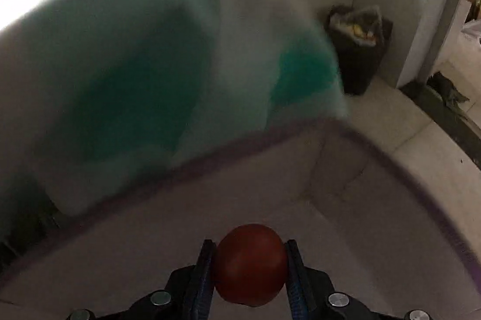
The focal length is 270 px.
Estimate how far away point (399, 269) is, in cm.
18.6
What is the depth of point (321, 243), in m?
0.25
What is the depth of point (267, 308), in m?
0.22
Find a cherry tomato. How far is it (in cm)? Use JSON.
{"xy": [249, 263], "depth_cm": 9.9}
